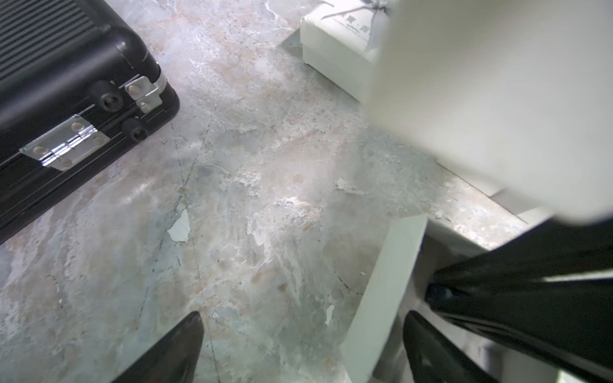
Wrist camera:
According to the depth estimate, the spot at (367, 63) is 14.9 centimetres from the camera.
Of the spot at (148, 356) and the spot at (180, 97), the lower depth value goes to the spot at (148, 356).
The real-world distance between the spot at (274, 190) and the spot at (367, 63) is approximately 10.6 centimetres.
